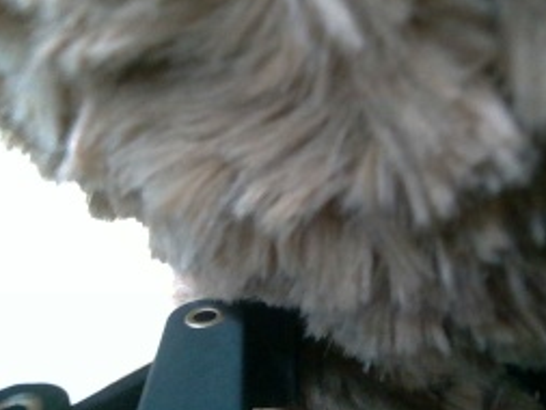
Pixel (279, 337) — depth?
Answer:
Around 8 centimeters.
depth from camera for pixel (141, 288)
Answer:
Around 27 centimeters.
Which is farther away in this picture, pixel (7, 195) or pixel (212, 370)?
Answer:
Pixel (7, 195).
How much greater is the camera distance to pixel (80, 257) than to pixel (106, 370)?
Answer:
Around 5 centimeters.
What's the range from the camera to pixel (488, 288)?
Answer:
Around 5 centimeters.
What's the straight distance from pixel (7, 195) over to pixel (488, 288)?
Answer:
Around 34 centimeters.
